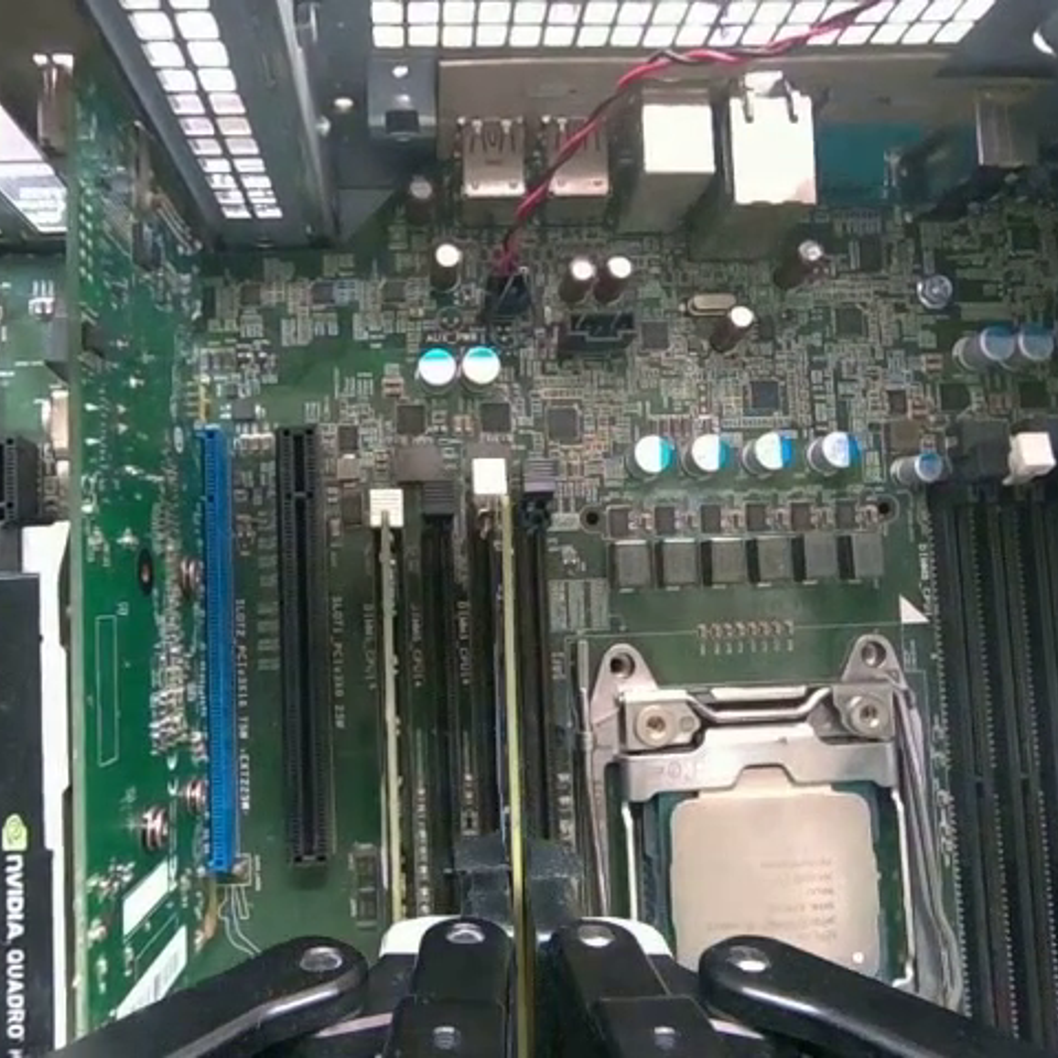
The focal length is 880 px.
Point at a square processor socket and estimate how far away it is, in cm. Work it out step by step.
Position in the image: (772, 858)
Opposite edges: (671, 872), (878, 872)
Apparent size = 878 − 671 = 207 px
Actual size ≈ 4.4 cm
Distance from the camera = focal length × actual size ÷ apparent size = 880 × 4.4 ÷ 207 = 18.7 cm
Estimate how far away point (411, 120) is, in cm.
17.2
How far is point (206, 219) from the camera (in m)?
0.18
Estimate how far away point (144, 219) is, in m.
0.15
